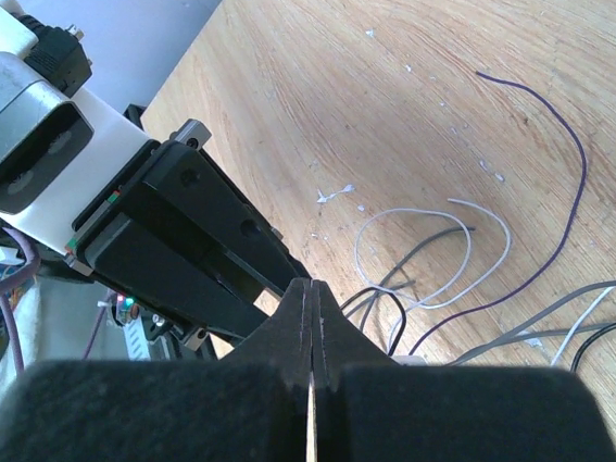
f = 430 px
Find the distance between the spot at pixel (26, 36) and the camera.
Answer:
13.4 centimetres
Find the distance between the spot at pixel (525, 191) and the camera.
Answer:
27.1 centimetres
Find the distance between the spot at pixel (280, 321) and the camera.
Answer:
10.2 centimetres
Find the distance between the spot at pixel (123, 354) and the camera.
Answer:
54.5 centimetres
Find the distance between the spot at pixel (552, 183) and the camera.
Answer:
26.1 centimetres
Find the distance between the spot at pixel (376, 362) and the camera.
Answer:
7.6 centimetres
